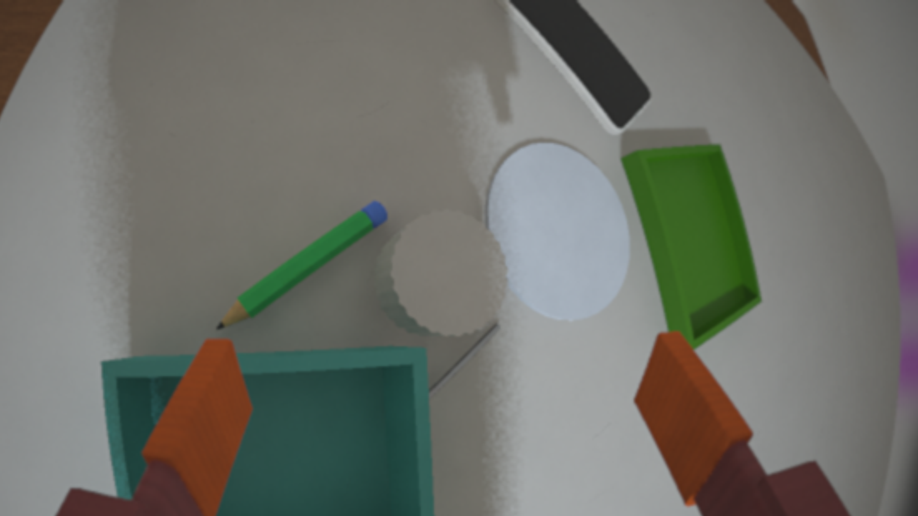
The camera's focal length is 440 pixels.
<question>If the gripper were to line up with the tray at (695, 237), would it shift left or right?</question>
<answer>Right</answer>
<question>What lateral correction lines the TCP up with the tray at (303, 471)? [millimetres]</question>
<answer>55 millimetres left</answer>
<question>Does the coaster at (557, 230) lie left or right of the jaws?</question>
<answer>Right</answer>
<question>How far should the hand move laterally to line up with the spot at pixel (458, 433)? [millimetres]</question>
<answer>14 millimetres right</answer>
